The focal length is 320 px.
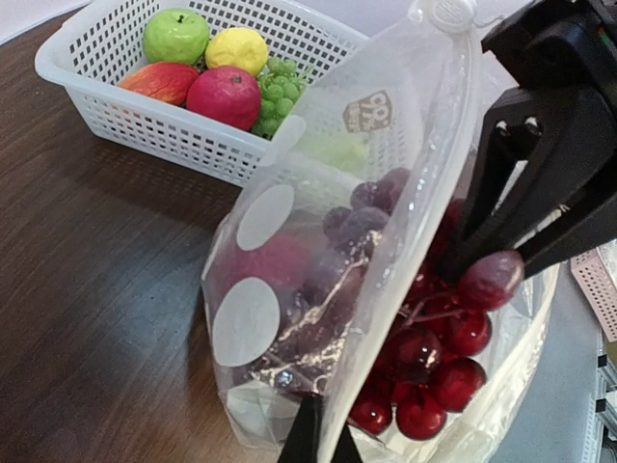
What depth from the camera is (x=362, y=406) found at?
10.9cm

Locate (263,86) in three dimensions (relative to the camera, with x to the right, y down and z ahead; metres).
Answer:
(-0.058, -0.168, 0.323)

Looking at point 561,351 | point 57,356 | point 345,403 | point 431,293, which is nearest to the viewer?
point 345,403

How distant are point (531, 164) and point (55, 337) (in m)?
0.30

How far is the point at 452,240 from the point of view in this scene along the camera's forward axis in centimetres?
10.8

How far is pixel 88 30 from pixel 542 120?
0.33 metres

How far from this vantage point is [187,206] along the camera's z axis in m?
0.28

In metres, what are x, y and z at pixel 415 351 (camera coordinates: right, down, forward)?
(0.033, 0.037, 0.102)

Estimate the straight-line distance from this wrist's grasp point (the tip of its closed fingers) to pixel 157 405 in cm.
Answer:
17.5

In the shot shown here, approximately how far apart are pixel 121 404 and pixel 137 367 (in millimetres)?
32

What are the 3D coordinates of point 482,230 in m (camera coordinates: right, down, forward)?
(0.054, -0.004, 0.096)

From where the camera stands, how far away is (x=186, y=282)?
250 millimetres

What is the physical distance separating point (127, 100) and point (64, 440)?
0.24 meters

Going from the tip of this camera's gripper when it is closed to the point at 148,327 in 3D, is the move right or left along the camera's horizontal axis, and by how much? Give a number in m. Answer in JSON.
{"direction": "left", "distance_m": 0.130}

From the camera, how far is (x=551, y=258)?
0.290 ft

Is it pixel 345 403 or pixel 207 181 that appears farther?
pixel 207 181

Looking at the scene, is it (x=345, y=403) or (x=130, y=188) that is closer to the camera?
(x=345, y=403)

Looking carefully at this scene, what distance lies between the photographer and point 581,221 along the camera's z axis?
80 mm

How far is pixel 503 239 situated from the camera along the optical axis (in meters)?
0.09

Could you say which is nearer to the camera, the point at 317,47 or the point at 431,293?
the point at 431,293

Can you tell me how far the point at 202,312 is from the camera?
247mm

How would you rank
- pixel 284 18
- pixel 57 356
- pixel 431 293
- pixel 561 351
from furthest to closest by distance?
pixel 561 351
pixel 284 18
pixel 57 356
pixel 431 293

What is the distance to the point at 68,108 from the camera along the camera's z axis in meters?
0.26

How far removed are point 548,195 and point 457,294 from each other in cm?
4.3

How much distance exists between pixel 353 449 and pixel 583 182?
0.316ft

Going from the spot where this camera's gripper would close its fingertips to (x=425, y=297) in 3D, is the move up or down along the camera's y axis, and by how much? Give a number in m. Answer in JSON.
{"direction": "up", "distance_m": 0.033}

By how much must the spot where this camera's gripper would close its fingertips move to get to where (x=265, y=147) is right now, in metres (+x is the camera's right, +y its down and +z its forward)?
(-0.035, -0.115, 0.113)
